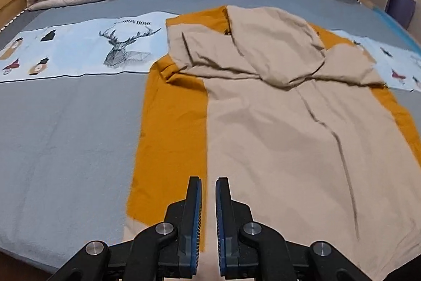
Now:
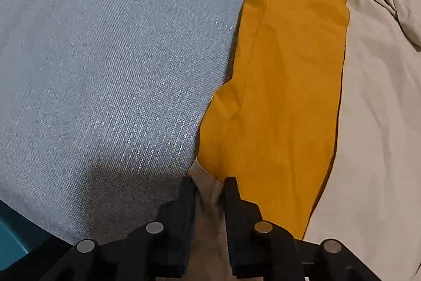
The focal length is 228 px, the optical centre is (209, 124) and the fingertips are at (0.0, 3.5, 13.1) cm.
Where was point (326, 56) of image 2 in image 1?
[188, 145]
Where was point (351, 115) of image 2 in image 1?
[213, 170]
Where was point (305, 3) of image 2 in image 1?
[174, 119]
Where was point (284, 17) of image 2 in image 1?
[159, 137]
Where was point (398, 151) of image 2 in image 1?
[266, 169]
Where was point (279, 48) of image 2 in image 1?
[156, 156]
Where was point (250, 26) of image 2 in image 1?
[140, 151]
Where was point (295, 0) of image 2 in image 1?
[167, 121]
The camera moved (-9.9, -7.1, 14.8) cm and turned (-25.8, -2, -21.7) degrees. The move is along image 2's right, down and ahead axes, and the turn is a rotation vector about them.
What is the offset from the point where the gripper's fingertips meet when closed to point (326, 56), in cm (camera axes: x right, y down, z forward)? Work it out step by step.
Match in image 1: (188, 145)
Lens distortion: too large to triangulate
Depth by eye: about 17.1 cm
Right of the camera: about 10.1 cm
Down from the camera: about -5.9 cm
Offset = (right, down, depth) - fingertips = (10.1, -5.9, 17.1) - (0.0, 3.5, 13.1) = (10.1, -9.4, 4.0) cm
Would closing now pinch that exact spot? no
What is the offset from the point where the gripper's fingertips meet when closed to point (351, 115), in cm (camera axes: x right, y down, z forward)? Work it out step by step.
Match in image 1: (213, 170)
Lens distortion: too large to triangulate
Depth by eye: about 16.5 cm
Right of the camera: about 11.9 cm
Down from the camera: about -0.8 cm
Offset = (right, down, depth) - fingertips = (11.9, -0.8, 16.5) - (0.0, 3.5, 13.1) = (11.9, -4.3, 3.4) cm
Would closing now pinch that exact spot? no
